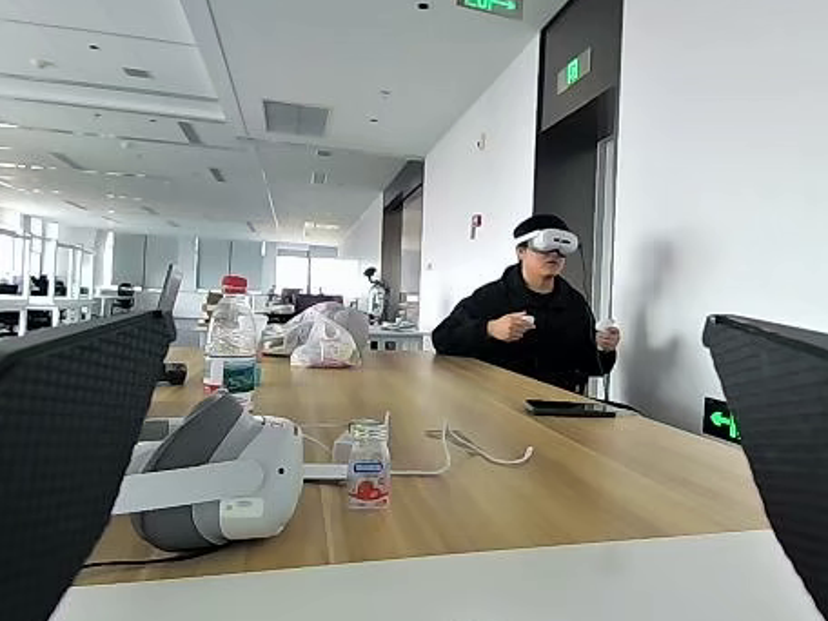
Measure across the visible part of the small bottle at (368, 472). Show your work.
Real size ≈ 7.9 cm
Edge pixels: (368, 422), (368, 509)
Apparent size = 509 - 422 = 87 px
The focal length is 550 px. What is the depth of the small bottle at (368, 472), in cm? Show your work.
Distance = focal length · real size / apparent size = 550 · 7.9 / 87 = 49.9 cm
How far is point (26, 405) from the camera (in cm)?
5.8
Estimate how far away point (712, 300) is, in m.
1.813
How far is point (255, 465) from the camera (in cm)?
40.8
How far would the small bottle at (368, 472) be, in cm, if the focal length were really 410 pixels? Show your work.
Distance = focal length · real size / apparent size = 410 · 7.9 / 87 = 37.2 cm
